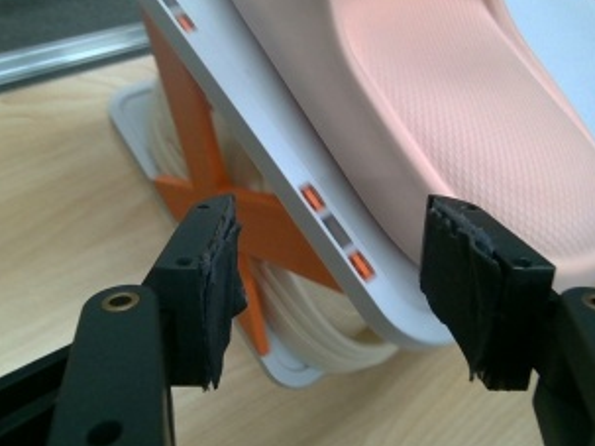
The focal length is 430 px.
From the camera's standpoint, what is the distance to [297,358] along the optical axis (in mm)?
273

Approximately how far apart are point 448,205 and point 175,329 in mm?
64

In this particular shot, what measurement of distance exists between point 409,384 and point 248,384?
0.113m

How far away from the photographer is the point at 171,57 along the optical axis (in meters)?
0.172

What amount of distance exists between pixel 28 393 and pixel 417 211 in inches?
4.14

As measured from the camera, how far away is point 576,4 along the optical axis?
0.237 meters

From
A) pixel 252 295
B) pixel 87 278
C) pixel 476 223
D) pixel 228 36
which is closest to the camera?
pixel 476 223

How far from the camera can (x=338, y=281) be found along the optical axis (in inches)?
5.45

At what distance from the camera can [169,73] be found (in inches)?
7.06

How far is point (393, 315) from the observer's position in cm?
12.8

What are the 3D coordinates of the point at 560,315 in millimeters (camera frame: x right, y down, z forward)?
(43, 15, 70)

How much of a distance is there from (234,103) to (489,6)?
0.357 feet

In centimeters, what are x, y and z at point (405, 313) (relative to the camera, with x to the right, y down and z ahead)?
(3.3, 2.7, 13.0)

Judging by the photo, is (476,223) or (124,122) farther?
(124,122)

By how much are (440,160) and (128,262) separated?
22.3 centimetres

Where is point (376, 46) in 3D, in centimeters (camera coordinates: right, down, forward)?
(2.7, -6.0, 14.5)

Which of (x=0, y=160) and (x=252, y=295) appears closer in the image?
(x=252, y=295)

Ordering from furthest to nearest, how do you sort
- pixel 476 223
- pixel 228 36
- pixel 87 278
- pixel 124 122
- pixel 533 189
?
pixel 124 122 → pixel 87 278 → pixel 228 36 → pixel 533 189 → pixel 476 223

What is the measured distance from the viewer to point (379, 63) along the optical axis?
14.2 centimetres

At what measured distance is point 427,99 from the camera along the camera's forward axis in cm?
14.1

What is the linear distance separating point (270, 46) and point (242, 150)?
0.045 m

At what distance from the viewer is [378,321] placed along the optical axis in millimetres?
131

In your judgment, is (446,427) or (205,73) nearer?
(205,73)
